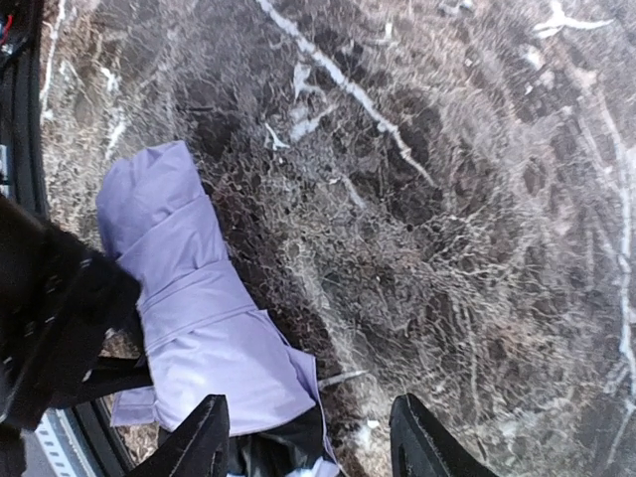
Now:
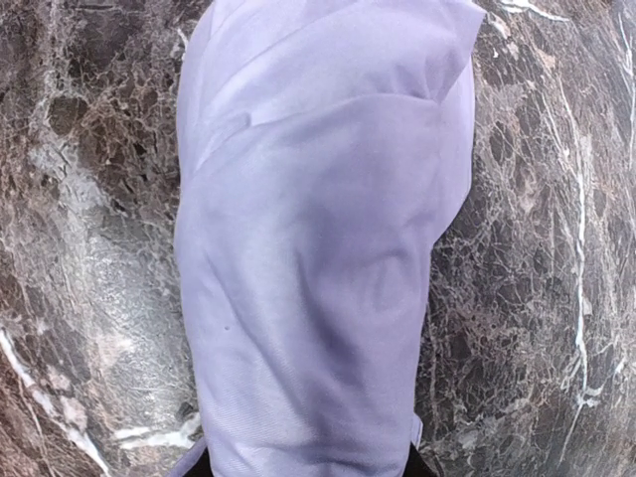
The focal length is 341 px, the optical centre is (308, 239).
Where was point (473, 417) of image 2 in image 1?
[512, 410]
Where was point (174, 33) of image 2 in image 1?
[263, 127]
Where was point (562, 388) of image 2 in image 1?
[607, 391]
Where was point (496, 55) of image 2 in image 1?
[530, 89]
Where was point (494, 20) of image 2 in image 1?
[526, 52]
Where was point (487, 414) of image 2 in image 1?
[525, 409]
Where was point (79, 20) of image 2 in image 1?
[191, 121]
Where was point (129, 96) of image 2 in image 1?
[241, 180]
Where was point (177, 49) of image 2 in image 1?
[268, 140]
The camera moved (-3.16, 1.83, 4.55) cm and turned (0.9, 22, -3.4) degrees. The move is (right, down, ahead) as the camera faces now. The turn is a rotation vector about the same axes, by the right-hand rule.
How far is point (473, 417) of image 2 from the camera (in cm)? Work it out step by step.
Match in image 1: (512, 410)
Lens distortion: too large to triangulate
Depth by eye ≈ 12.4 cm
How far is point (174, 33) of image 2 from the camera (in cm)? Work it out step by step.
Match in image 1: (263, 127)
Lens distortion: too large to triangulate
Depth by eye ≈ 10.4 cm
